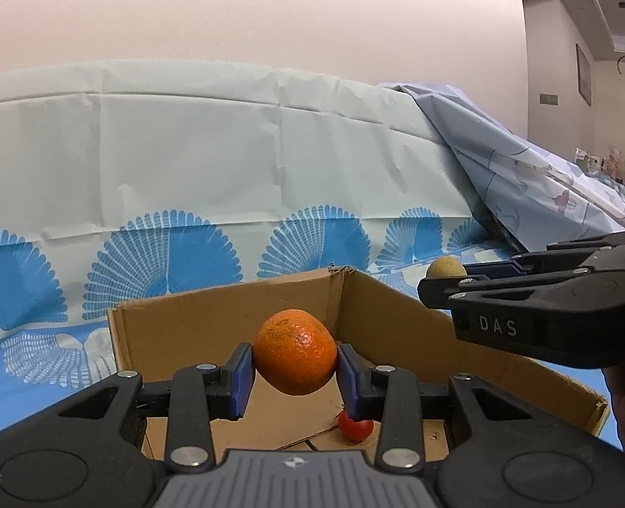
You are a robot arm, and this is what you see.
### Quick one: depth of the yellow fruit located at [446, 267]?
around 21.2 centimeters

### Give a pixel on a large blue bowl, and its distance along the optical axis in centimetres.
I don't see any large blue bowl in this image.

### Any wall in view?
yes

### Where in the image do you see an open cardboard box, and how far from the camera (in centimetres)?
[221, 314], 36.7 centimeters

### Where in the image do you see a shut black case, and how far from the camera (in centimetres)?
This photo doesn't show any shut black case.

### Camera distance of the pale blue sheet located at [525, 173]?
around 85.1 centimeters

